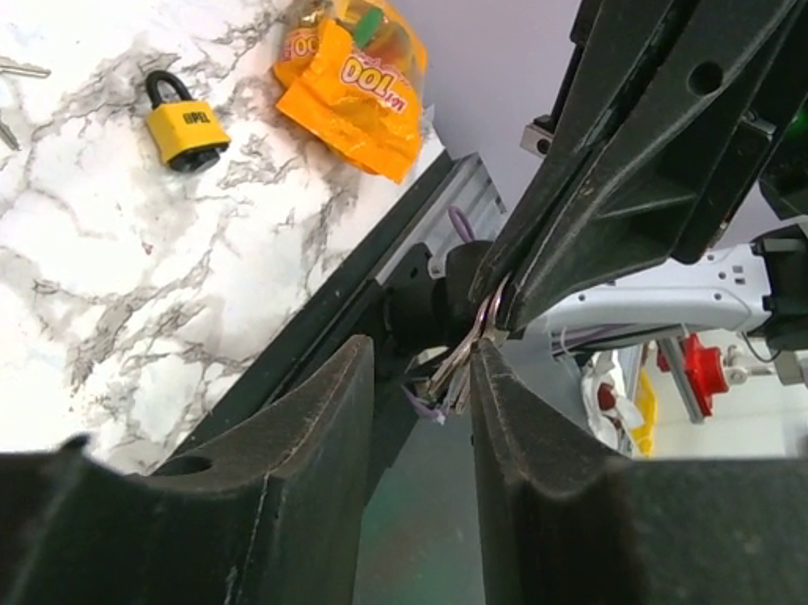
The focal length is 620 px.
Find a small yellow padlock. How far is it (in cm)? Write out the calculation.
Position in the image: (186, 132)
Edges: (150, 72), (206, 167)
Size in pixels = sqrt((206 - 150)^2 + (167 - 72)^2) = 110 px
Real size: about 7.4 cm
Depth = focal length * real size / size in pixels = 620 * 7.4 / 110 = 41.7 cm
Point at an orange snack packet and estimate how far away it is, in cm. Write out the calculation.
Position in the image: (351, 63)
Edges: (287, 14), (420, 114)
Size in pixels = sqrt((420 - 287)^2 + (114 - 14)^2) = 166 px
Real size: about 14.7 cm
Depth = focal length * real size / size in pixels = 620 * 14.7 / 166 = 54.9 cm
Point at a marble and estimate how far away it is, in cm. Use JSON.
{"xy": [113, 283], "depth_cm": 37.3}
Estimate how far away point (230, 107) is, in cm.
48.2
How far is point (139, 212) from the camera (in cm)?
39.7
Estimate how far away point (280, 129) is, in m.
0.52
